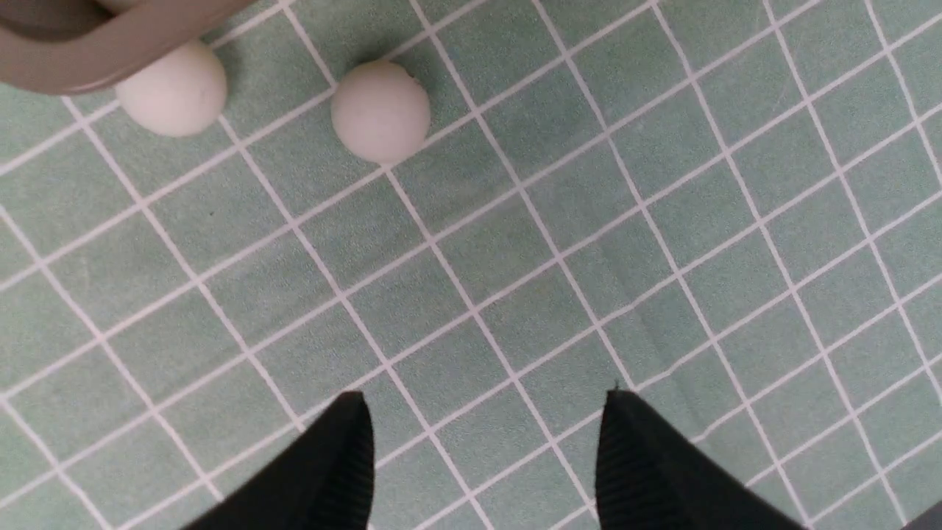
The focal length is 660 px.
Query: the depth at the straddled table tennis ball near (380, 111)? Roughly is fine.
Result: I'd estimate 0.26 m.
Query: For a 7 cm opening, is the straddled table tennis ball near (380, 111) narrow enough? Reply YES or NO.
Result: YES
